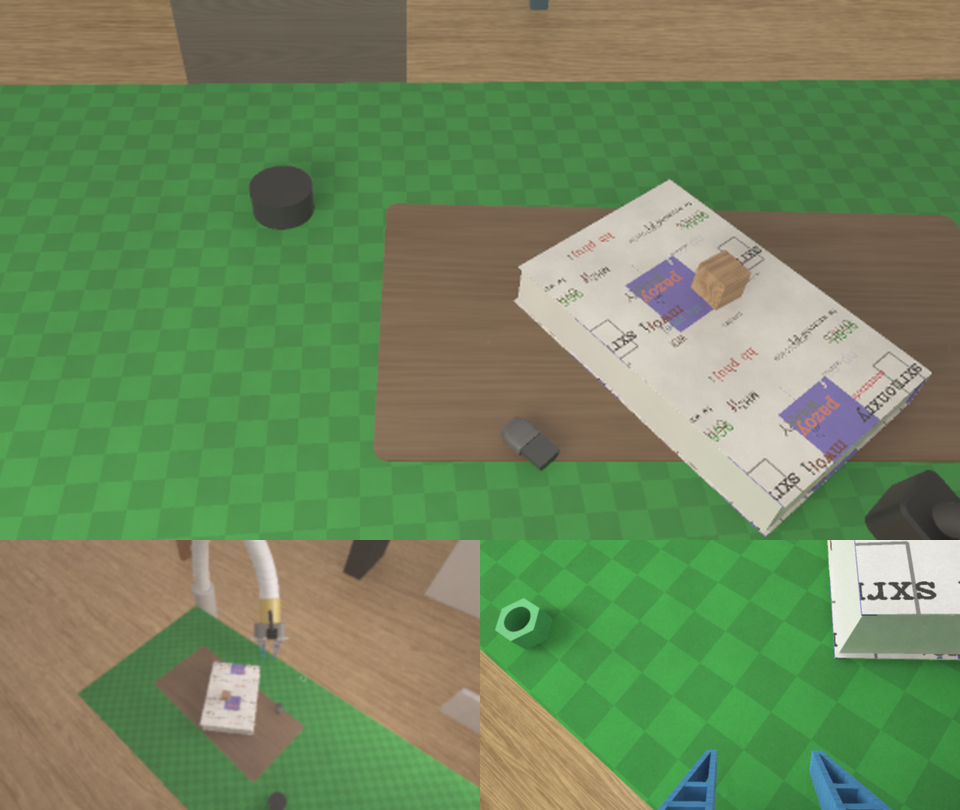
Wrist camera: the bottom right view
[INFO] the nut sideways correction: left: 11.2 cm
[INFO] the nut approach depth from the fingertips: 6.9 cm
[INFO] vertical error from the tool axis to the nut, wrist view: up: 2.7 cm
